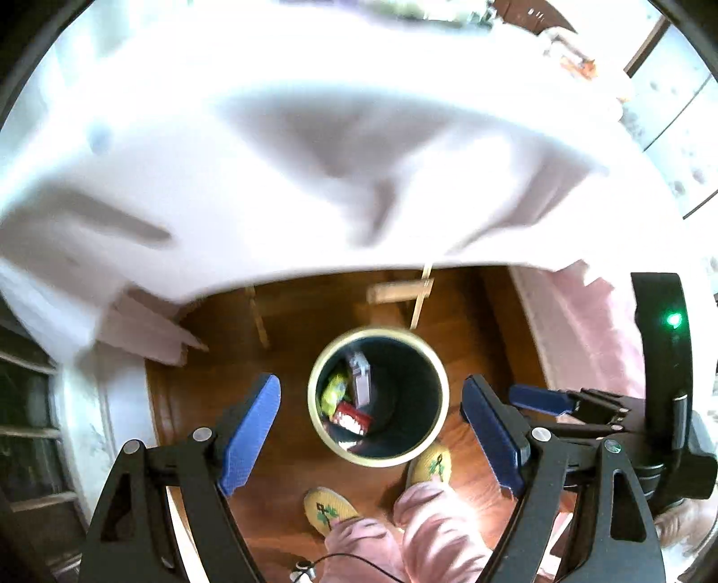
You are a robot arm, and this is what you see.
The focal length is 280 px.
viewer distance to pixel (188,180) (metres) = 0.084
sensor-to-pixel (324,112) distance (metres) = 0.075
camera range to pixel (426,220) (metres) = 0.146
